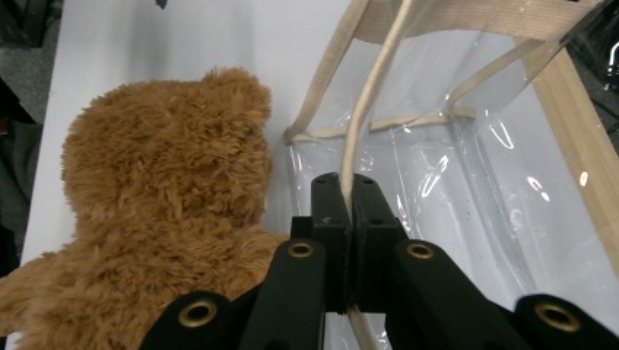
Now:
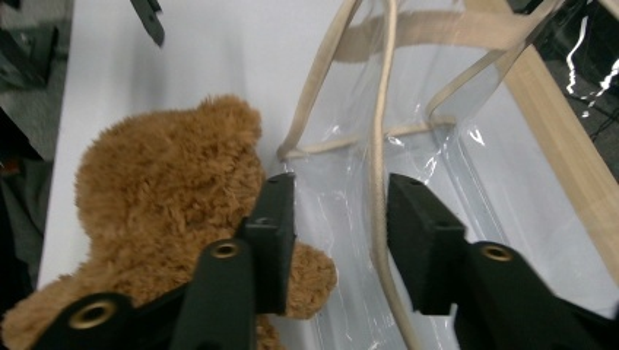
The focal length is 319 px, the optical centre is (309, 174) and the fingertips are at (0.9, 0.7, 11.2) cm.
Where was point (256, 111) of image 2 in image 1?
[266, 89]
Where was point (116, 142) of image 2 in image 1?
[109, 112]
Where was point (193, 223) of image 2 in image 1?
[191, 209]
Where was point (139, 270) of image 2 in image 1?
[128, 258]
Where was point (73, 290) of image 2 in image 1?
[55, 276]
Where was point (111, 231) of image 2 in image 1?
[99, 211]
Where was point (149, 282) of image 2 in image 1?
[139, 272]
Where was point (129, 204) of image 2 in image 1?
[120, 184]
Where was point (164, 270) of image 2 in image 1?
[156, 260]
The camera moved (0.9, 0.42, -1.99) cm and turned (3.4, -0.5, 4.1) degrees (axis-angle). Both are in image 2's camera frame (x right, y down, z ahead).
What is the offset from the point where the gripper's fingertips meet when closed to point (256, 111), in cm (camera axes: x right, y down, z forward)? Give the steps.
Match in image 1: (266, 89)
Lens distortion: small
With the camera's turn undone = (266, 89) rotated by (-3.4, 0.5, -4.1) degrees = (264, 112)
Disparity in x = 264 - 256 = 8 px, too small to triangulate
Depth: about 23.7 cm
Right of the camera = (x - centre x) * depth / focal length = (256 - 309) * 23.7 / 319 = -3.9 cm
Down from the camera = (y - centre y) * depth / focal length = (111 - 174) * 23.7 / 319 = -4.7 cm
From the fingertips = (right, down, depth) - fingertips = (-3.9, -4.7, 23.7) - (0.9, 0.7, 11.2) = (-4.8, -5.4, 12.5) cm
Would the fingertips close on that exact spot? no
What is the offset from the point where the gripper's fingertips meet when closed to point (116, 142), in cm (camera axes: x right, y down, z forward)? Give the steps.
Match in image 1: (109, 112)
Lens distortion: small
With the camera's turn undone = (109, 112) rotated by (-3.4, 0.5, -4.1) degrees = (111, 146)
Disparity in x = 111 - 116 = -5 px, too small to triangulate
Depth: about 20.4 cm
Right of the camera: about -12.5 cm
Down from the camera: about -2.1 cm
From the fingertips = (right, down, depth) - fingertips = (-12.5, -2.1, 20.4) - (0.9, 0.7, 11.2) = (-13.4, -2.8, 9.2) cm
Would the fingertips close on that exact spot? no
